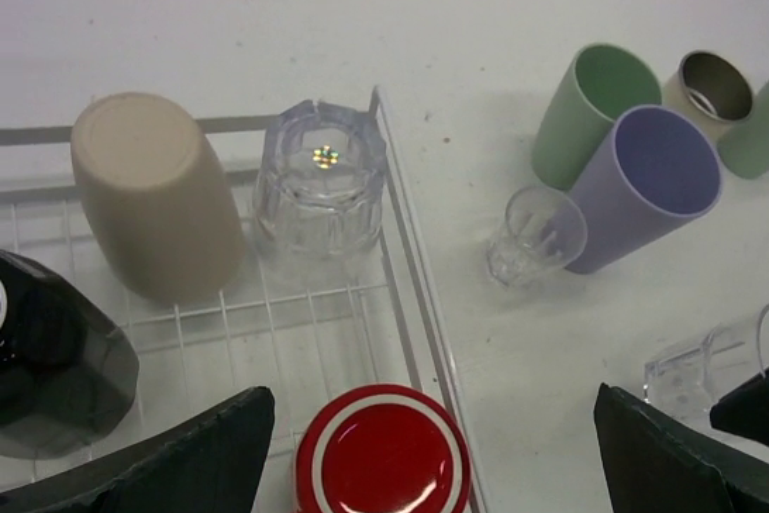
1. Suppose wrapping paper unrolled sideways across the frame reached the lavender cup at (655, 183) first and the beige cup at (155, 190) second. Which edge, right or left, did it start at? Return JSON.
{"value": "right"}
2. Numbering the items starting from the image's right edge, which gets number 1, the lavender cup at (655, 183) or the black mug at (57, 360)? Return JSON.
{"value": "the lavender cup"}
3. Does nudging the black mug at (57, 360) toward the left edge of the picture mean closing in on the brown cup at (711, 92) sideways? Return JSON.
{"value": "no"}
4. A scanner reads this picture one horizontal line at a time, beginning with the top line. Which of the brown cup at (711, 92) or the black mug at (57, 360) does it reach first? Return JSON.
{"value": "the brown cup"}
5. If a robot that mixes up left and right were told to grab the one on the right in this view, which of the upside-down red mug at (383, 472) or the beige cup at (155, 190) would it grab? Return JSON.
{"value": "the beige cup"}
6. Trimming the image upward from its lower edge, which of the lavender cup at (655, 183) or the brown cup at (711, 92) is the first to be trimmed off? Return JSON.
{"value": "the lavender cup"}
